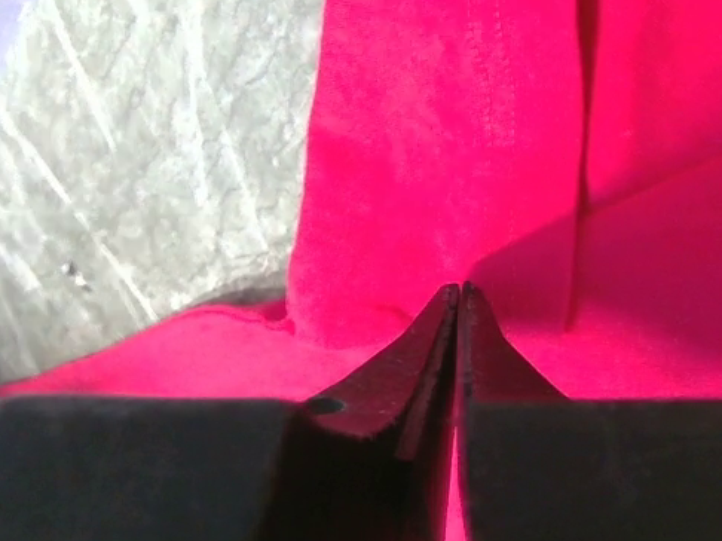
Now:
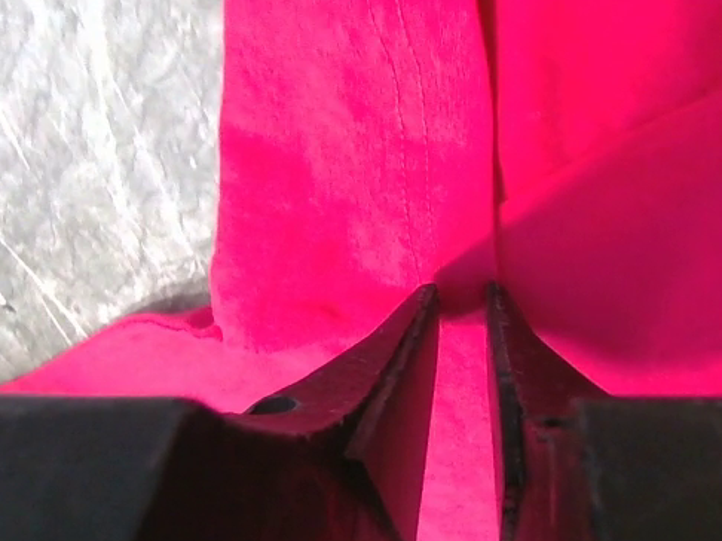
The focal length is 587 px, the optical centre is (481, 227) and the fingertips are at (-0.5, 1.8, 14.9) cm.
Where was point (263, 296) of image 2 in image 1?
[336, 293]
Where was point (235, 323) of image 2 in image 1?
[307, 318]
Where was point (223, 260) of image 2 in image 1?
[302, 256]
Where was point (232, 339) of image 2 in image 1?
[304, 333]
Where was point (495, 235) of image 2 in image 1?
[575, 245]
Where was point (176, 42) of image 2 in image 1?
[269, 46]
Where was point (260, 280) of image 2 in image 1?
[335, 277]
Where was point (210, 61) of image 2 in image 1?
[301, 66]
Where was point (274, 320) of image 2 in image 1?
[344, 317]
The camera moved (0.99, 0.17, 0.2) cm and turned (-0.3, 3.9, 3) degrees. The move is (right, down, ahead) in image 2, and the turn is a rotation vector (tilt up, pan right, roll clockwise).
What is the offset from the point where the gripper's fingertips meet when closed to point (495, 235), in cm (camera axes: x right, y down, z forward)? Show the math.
Same point in image 1: (575, 245)
Lens distortion: small
Corrected for the turn = (575, 245) rotated by (0.3, -3.9, -3) degrees = (535, 238)
Parallax in x = 535 - 495 = 40 px
Pixels from centre = 535 - 481 = 54 px
Depth = (focal length · move right - pixels from centre · move ahead) / parallax = (587 · 0.99 - 54 · 0.2) / 40 = (581.13 - 10.8) / 40 = 570.33 / 40 = 14.3 cm
Right of the camera = (x - centre x) · depth / focal length = (495 - 481) · 14.3 / 587 = 0.3 cm
Down from the camera = (y - centre y) · depth / focal length = (235 - 227) · 14.3 / 587 = 0.2 cm
Offset = (right, down, depth) - fingertips = (0.3, 0.2, 14.3) - (-0.5, 1.8, 14.9) = (0.8, -1.6, -0.6) cm
Between the fingers? maybe
